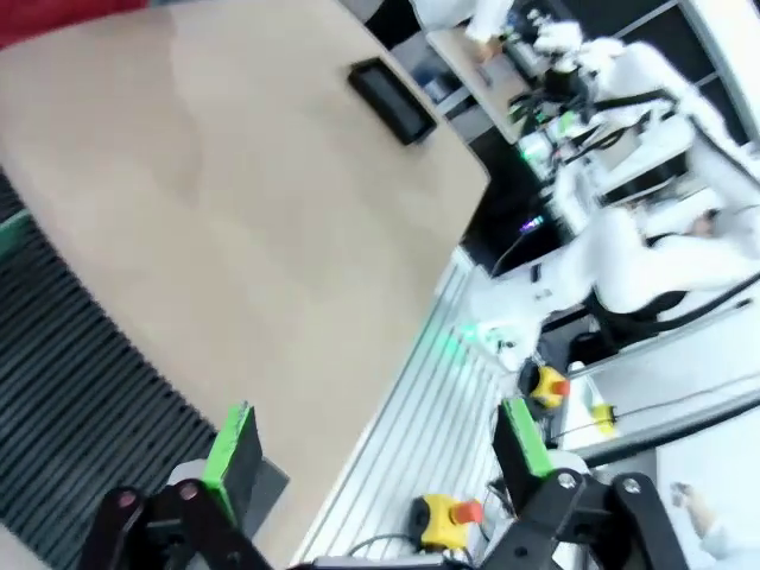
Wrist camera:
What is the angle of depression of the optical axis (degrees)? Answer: 39
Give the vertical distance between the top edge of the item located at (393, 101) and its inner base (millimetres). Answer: 19
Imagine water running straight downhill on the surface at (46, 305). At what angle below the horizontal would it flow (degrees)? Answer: 2
